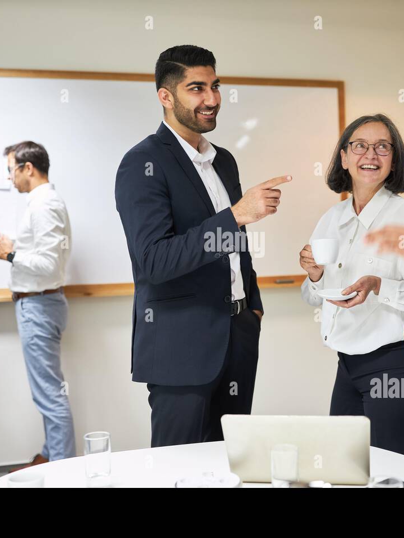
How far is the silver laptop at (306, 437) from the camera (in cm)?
112.4
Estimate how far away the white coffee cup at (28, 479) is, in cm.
116.3
